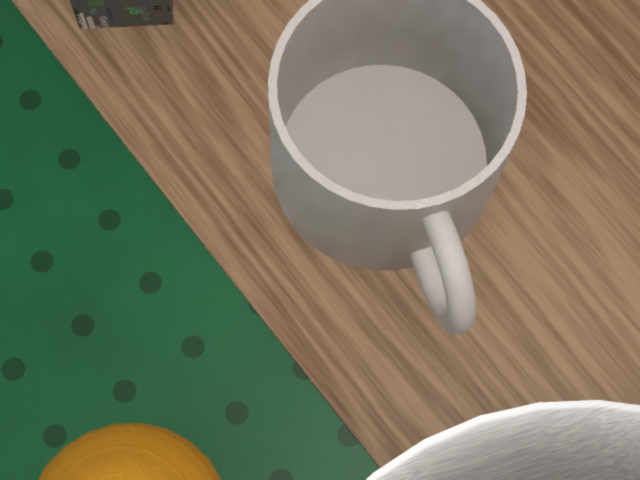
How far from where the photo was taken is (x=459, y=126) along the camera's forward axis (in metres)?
0.504

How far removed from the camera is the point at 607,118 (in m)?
0.510

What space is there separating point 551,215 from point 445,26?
0.087 meters

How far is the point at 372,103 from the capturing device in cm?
50.6

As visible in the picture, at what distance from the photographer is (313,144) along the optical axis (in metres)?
0.500

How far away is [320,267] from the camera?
1.609 ft

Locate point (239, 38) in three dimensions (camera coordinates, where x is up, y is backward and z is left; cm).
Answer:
(8.1, -51.7, 3.2)

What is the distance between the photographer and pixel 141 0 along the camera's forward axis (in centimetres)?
49.6

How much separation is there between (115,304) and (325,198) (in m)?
0.105

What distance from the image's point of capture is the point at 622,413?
17.95 inches

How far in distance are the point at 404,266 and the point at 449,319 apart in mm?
55

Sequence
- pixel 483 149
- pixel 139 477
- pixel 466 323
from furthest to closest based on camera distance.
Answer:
pixel 483 149 → pixel 466 323 → pixel 139 477

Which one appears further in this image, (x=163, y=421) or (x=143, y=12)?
(x=143, y=12)

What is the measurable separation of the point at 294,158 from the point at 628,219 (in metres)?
0.150

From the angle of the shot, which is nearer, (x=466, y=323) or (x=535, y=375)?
(x=466, y=323)

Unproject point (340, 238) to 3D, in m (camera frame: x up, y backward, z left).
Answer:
(0.001, -0.463, -0.007)

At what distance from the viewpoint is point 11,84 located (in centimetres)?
51.2
